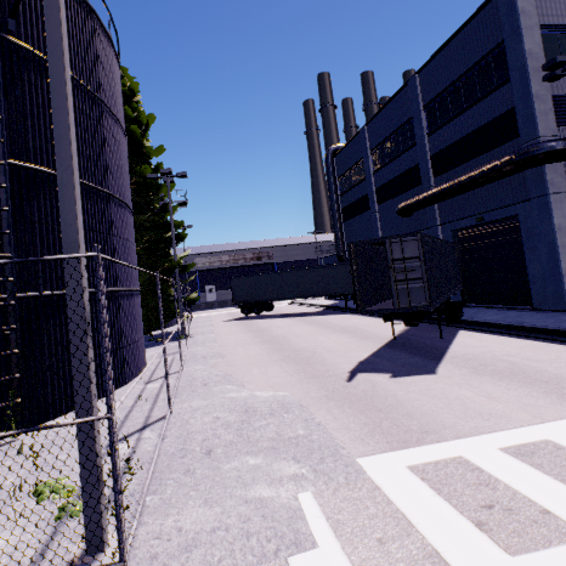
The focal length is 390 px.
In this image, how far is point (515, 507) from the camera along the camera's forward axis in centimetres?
459

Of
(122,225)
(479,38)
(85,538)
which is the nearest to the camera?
(85,538)

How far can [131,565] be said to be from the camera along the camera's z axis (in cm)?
391

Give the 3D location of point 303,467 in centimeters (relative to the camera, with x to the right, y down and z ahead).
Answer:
(25, 256, 567)

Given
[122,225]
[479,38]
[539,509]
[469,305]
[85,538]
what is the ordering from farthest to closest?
[469,305] > [479,38] > [122,225] > [539,509] > [85,538]

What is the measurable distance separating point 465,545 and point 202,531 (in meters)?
2.66

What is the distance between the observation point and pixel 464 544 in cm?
406

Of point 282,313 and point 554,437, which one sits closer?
point 554,437

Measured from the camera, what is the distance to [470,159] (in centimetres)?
2180

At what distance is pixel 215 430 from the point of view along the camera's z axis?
7345 mm

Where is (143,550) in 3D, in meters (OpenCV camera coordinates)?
(-1.46, 2.76, 4.12)

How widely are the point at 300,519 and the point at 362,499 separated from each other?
83 cm

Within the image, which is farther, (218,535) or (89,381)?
(218,535)

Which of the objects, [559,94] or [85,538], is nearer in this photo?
[85,538]

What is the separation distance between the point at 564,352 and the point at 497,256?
1154 cm

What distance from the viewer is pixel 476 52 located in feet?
66.4

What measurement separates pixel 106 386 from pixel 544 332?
46.2 feet

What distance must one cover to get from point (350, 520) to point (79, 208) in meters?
4.57

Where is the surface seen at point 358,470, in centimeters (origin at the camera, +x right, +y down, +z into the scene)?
(101, 255, 559)

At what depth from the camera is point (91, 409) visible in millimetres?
3983

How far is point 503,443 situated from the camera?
20.0 feet

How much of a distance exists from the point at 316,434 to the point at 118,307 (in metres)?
7.81

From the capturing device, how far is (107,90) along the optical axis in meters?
12.5
